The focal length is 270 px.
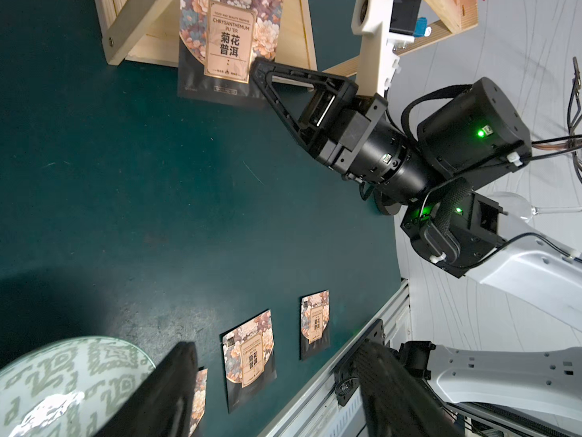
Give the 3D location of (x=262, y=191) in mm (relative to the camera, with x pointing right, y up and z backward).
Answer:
(-39, 35, -360)

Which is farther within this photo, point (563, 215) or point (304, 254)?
point (563, 215)

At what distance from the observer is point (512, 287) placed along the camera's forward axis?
10.52 inches

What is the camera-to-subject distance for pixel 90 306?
212mm

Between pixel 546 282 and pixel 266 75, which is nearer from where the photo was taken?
pixel 266 75

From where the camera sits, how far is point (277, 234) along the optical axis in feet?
1.253

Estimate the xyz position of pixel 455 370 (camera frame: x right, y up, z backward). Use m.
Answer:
(0.251, -0.216, -0.430)

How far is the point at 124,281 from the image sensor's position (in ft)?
0.759

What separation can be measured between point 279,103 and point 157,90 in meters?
0.129

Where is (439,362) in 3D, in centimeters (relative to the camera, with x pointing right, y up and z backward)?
(24.1, -21.9, -45.7)

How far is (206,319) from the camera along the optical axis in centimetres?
29.4

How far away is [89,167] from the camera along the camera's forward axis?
210 mm

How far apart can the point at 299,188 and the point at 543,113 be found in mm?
544

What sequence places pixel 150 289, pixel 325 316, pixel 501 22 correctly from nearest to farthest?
pixel 150 289 → pixel 325 316 → pixel 501 22

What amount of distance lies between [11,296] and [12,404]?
6.4cm

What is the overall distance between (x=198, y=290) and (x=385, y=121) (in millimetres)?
243

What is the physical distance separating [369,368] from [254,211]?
0.908 ft

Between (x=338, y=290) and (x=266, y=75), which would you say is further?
(x=338, y=290)

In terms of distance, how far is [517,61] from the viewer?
566 millimetres

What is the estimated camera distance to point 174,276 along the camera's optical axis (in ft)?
0.876

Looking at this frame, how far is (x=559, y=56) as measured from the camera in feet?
1.736

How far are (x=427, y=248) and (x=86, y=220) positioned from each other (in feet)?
0.971

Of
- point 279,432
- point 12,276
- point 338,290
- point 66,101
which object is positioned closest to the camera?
point 12,276
